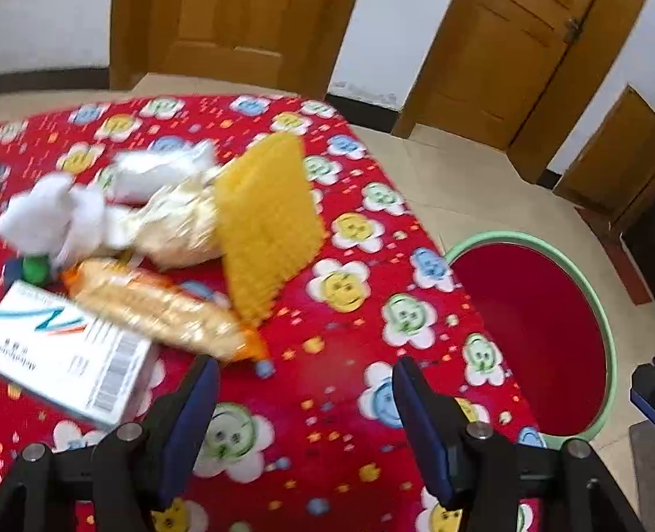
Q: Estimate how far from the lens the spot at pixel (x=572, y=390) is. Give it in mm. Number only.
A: 324
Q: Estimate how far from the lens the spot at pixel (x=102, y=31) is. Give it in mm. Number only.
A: 1021
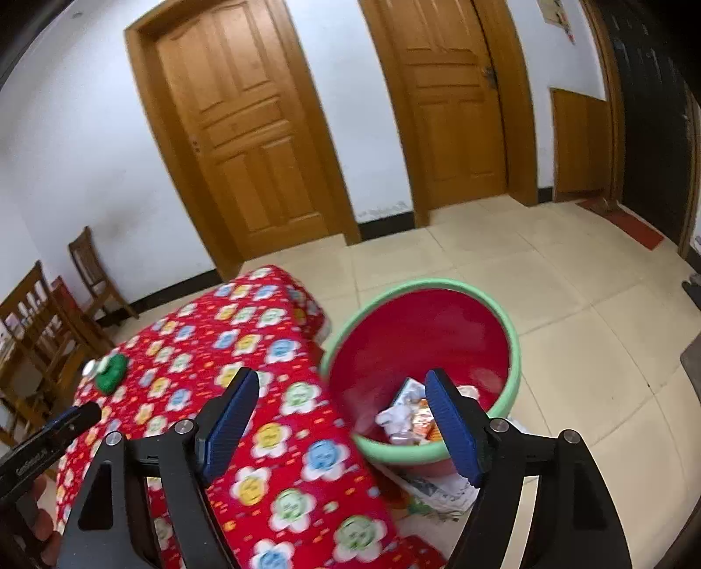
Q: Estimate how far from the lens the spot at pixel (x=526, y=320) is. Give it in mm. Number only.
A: 873
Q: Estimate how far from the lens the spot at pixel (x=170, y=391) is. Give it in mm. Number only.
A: 300
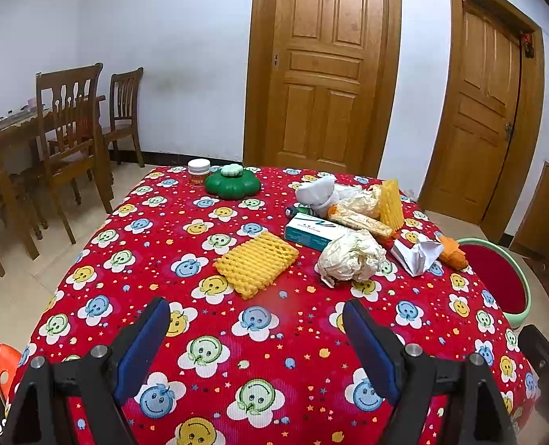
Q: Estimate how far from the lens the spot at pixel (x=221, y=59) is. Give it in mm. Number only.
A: 1433
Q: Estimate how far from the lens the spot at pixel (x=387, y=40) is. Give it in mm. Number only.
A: 1106
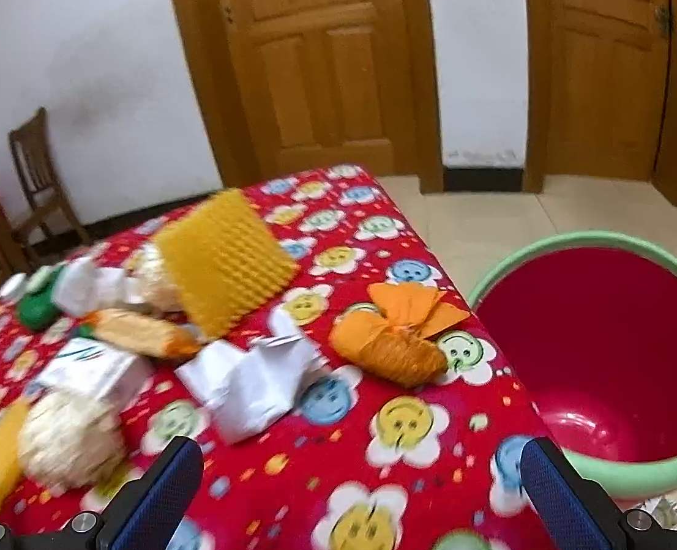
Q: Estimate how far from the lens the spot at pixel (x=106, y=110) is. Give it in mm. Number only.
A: 1472
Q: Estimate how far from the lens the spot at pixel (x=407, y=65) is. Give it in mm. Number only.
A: 1425
